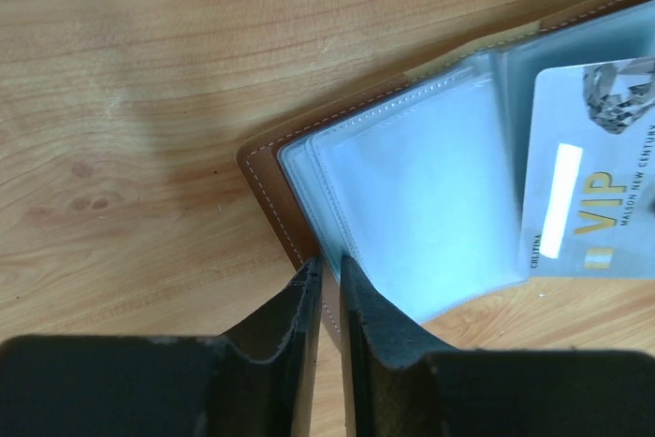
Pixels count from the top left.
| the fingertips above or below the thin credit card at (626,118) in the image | below |
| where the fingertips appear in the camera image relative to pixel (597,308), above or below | above |
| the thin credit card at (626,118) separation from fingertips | 10.4 centimetres |
